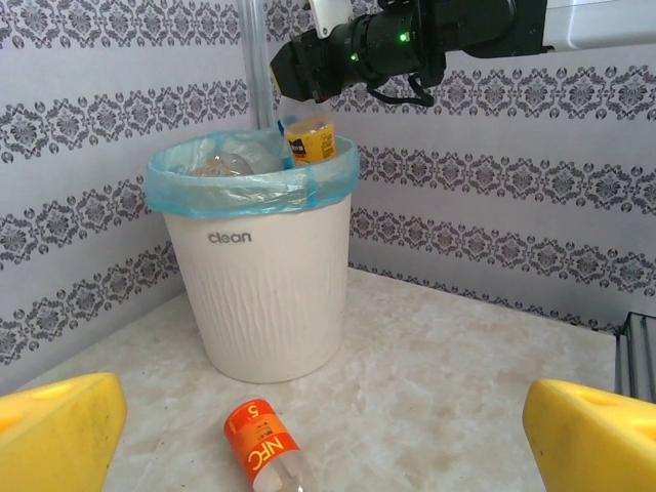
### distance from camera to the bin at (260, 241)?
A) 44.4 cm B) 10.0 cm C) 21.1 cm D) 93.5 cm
A

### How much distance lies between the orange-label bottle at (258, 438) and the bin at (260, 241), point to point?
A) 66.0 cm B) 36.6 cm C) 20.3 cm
C

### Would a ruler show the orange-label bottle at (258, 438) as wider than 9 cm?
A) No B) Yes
A

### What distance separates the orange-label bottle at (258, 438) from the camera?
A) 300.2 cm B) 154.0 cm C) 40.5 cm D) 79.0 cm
C

